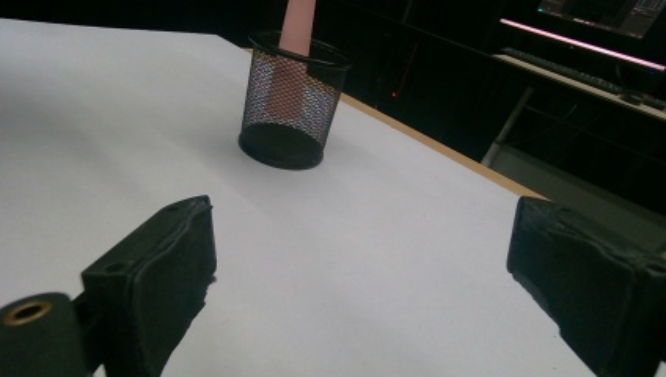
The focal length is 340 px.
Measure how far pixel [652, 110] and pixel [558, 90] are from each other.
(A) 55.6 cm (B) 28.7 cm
(B)
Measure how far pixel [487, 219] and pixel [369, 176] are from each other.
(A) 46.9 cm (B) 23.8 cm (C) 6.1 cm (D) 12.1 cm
(D)
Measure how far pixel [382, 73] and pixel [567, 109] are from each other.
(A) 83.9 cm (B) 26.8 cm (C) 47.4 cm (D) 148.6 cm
(A)
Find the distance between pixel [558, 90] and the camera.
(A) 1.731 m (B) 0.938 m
(B)
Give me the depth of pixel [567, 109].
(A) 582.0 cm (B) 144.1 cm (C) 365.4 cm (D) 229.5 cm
(B)
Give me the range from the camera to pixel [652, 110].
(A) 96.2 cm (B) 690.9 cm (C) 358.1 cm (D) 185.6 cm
(A)
